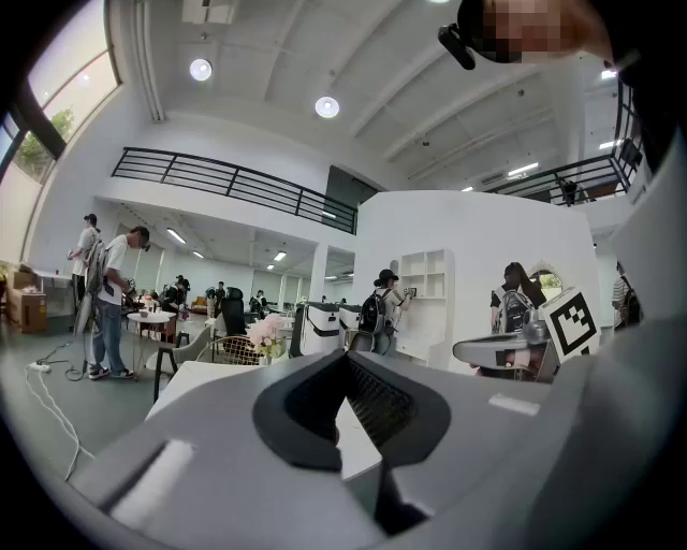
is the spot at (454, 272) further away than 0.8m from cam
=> yep
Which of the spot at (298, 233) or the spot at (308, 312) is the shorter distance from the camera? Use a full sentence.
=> When the spot at (298, 233) and the spot at (308, 312) are compared by distance to the camera, the closer is the spot at (308, 312).
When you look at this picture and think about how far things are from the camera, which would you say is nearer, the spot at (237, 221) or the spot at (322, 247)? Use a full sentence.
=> Of the spot at (237, 221) and the spot at (322, 247), the camera is closer to the spot at (237, 221).
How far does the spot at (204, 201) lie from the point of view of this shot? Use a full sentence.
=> Relative to the camera, the spot at (204, 201) sits at a depth of 2.42m.
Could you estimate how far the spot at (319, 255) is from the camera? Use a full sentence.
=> The camera sees the spot at (319, 255) at a depth of 3.57m.
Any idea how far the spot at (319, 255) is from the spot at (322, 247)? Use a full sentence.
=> The spot at (322, 247) lies at a distance from the spot at (319, 255) of about 0.19m.
